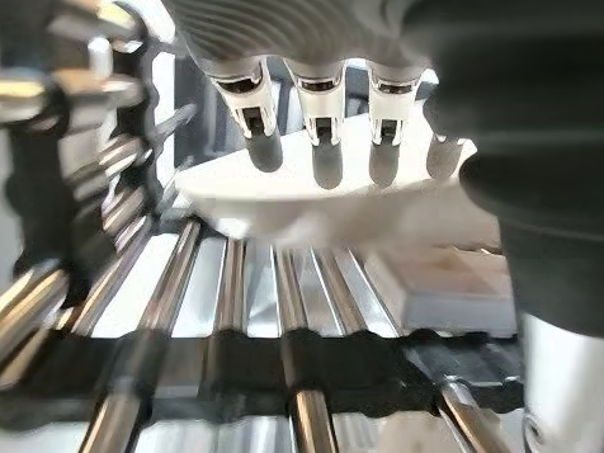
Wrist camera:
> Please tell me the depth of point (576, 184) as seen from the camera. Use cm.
It's about 6.1 centimeters away.
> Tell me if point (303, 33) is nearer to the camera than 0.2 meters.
Yes.
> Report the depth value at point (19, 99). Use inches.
Point (19, 99) sits about 5.3 inches away.
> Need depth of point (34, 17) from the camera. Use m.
The camera is 0.143 meters from point (34, 17).
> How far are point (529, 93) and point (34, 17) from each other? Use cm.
roughly 15.3 centimeters
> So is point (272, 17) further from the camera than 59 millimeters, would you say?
Yes.
